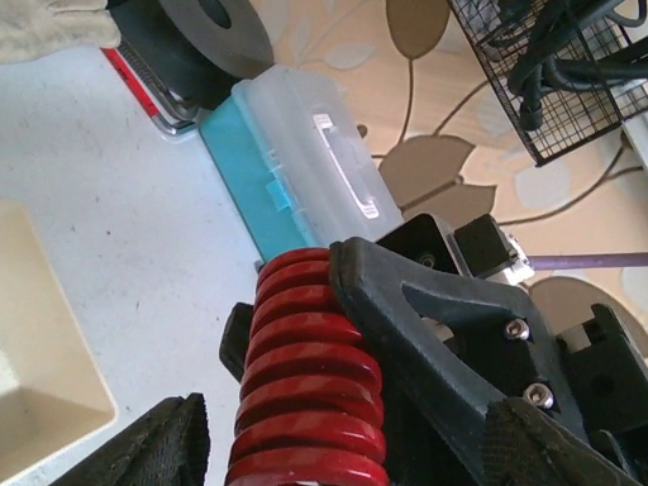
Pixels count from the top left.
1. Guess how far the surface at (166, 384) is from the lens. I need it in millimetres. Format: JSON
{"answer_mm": 404}
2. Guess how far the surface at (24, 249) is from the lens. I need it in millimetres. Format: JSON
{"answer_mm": 296}
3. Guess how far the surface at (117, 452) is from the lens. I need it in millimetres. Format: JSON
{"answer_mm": 69}
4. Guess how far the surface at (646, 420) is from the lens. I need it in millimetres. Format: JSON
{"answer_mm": 123}
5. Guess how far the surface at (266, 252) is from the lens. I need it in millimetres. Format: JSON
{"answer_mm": 566}
